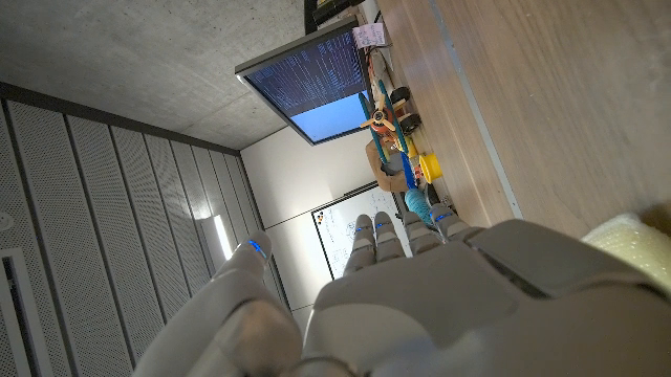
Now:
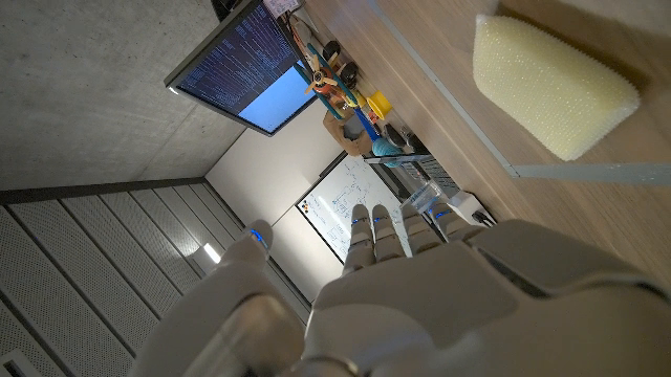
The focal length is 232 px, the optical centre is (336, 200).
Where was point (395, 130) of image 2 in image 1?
[436, 193]
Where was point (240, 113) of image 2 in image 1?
[293, 117]
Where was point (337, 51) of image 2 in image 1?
[405, 98]
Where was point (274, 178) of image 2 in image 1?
[300, 179]
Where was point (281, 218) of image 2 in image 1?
[294, 218]
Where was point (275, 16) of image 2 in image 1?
[358, 46]
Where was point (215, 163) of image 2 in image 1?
[253, 143]
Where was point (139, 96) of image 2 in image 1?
[210, 63]
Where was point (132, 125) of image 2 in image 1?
[195, 85]
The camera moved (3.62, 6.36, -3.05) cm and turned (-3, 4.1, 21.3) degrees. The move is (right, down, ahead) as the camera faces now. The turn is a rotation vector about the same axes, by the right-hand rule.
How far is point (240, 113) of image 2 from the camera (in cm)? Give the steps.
Same point in image 1: (293, 117)
Lens distortion: small, but non-square pixels can throw off triangulation
Depth by eye ≈ 94.7 cm
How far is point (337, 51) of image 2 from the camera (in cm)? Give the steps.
Same point in image 1: (405, 98)
Lens distortion: small, but non-square pixels can throw off triangulation
Depth by eye ≈ 76.8 cm
